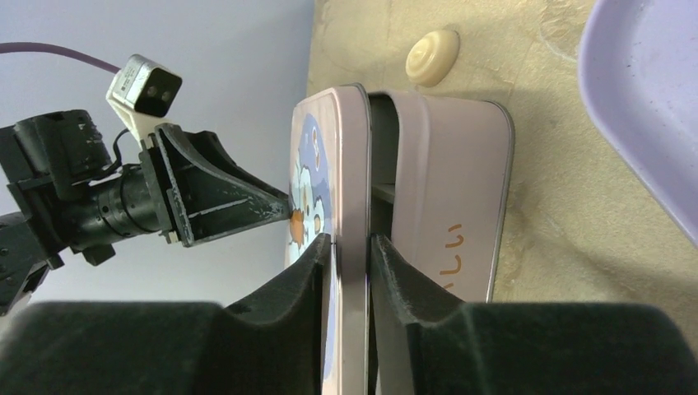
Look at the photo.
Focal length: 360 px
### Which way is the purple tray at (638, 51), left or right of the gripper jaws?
right

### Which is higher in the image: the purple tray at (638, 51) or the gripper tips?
the purple tray at (638, 51)

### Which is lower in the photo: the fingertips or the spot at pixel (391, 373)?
the spot at pixel (391, 373)

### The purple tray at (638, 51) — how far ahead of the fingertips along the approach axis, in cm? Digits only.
2.1

